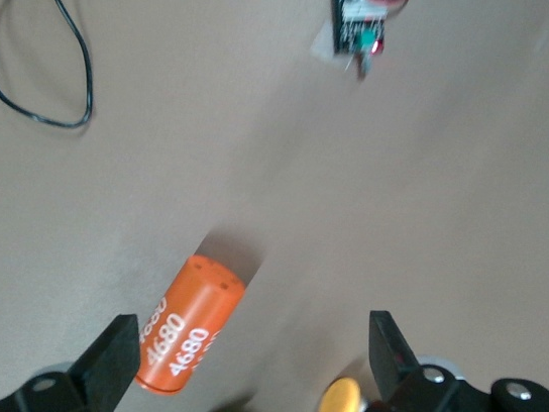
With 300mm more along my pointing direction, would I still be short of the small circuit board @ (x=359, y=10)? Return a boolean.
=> False
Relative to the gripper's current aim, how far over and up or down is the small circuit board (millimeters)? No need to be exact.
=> Right 64mm; up 164mm
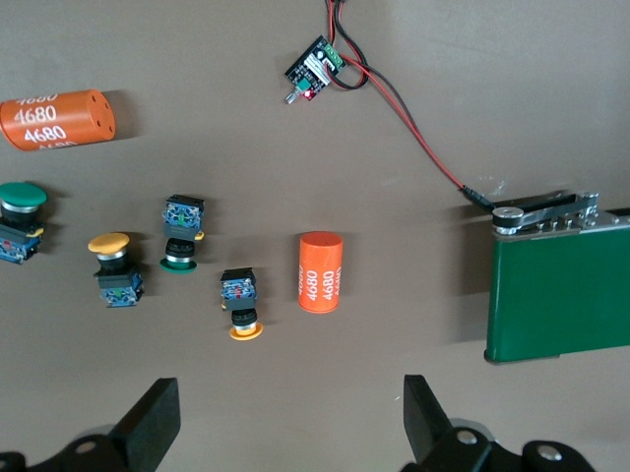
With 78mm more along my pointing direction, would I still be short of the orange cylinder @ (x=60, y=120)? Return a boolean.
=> True
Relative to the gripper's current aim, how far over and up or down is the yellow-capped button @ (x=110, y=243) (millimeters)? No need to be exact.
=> Left 206mm; up 39mm
